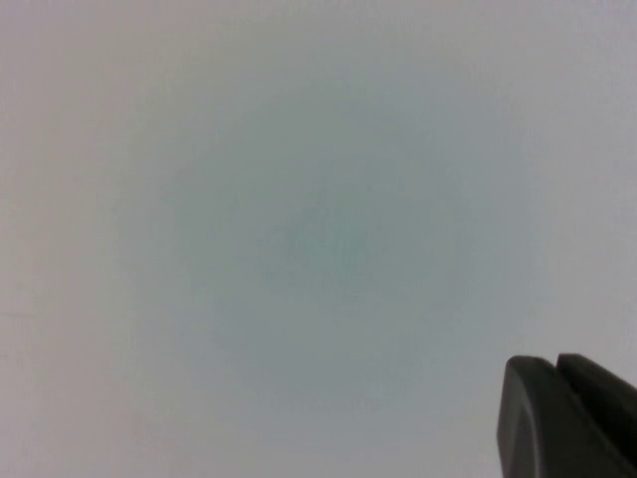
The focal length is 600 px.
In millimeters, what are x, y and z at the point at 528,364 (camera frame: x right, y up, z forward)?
(37, -20, 106)

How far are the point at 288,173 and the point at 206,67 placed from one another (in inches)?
2.84

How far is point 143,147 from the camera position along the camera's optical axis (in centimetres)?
33.4

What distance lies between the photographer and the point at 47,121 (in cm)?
33.1

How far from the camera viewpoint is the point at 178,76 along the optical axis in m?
0.330

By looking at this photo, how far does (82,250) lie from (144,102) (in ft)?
0.293

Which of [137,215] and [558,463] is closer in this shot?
[558,463]

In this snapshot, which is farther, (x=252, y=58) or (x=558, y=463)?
(x=252, y=58)

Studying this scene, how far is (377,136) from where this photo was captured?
33.5 centimetres

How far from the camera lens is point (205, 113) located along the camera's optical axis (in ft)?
1.092

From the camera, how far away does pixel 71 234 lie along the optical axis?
0.338 meters

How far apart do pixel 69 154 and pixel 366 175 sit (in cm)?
16.4

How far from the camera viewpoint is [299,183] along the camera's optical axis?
1.105 ft

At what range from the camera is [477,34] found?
331 millimetres

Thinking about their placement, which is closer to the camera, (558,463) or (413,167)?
(558,463)

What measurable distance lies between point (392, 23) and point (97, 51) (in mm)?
160

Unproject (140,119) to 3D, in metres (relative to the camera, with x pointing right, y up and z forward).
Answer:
(-0.095, 0.073, 0.333)

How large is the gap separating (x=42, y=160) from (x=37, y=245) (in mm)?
47

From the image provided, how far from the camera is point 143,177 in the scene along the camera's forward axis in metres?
0.336

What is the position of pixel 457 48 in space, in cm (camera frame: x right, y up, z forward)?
(7.7, 11.1, 33.1)

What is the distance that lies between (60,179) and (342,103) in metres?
0.161
